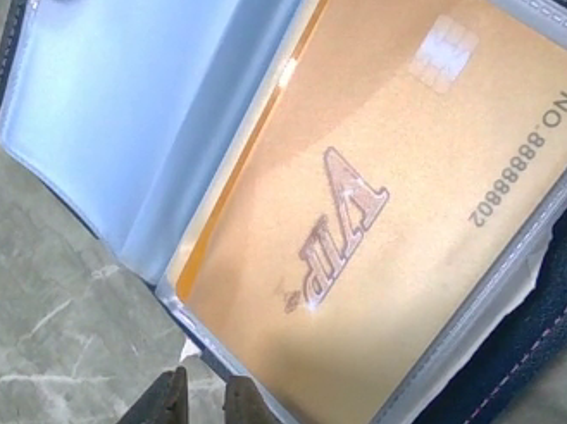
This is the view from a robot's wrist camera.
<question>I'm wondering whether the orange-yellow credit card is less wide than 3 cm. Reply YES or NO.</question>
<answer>NO</answer>
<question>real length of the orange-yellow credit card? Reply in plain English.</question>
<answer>I'd say 8.5 cm.</answer>
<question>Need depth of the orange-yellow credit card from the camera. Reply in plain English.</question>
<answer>Its depth is about 12.8 cm.</answer>
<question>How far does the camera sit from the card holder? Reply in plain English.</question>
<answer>Looks like 15.9 cm.</answer>
